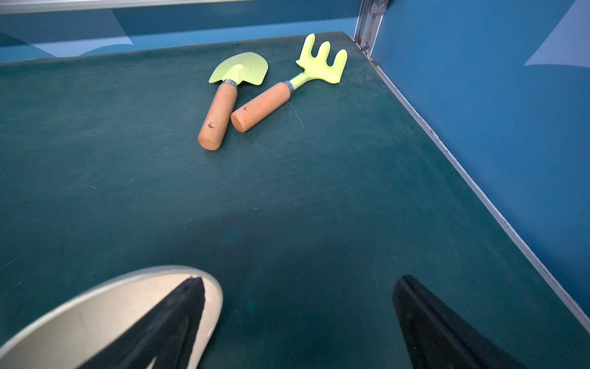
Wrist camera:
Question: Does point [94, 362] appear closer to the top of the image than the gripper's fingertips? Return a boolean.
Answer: false

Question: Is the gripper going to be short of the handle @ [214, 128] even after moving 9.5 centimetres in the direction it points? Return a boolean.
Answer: true

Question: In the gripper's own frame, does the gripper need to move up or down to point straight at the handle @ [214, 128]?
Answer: up

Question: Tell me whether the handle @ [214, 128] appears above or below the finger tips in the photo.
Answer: above

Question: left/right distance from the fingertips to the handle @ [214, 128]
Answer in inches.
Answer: 3.8 left

